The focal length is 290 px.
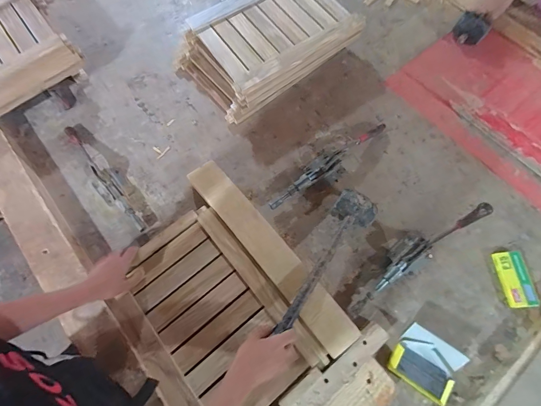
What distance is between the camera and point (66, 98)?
2.928 ft

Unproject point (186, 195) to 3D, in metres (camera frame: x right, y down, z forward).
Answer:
(-0.219, -0.020, 0.767)

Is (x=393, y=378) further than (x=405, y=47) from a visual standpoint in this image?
No

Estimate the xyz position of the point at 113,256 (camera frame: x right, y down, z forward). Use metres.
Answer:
(-0.338, 0.116, 0.633)

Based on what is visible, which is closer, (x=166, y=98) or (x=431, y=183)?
(x=431, y=183)

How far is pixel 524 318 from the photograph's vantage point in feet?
2.138

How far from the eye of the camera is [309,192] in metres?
0.773

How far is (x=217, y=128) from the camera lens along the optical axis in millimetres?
838

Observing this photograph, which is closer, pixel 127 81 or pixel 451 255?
pixel 451 255

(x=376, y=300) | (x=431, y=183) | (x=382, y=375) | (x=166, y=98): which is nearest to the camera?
(x=382, y=375)

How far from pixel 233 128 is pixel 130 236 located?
0.400 m

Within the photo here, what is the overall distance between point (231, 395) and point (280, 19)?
0.956 meters

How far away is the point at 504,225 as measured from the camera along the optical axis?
733 mm

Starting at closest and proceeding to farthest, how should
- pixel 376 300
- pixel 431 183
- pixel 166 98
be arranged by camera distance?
pixel 376 300
pixel 431 183
pixel 166 98

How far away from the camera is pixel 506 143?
31.90 inches

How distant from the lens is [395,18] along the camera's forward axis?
38.46 inches

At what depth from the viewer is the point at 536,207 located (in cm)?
74.8

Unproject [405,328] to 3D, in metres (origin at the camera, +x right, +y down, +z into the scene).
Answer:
(0.295, 0.276, 0.642)

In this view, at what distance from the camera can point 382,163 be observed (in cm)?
80.4

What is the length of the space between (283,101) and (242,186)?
0.288 metres

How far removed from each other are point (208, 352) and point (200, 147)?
0.519 meters

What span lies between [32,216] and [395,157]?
932 millimetres

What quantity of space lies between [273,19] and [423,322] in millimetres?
908
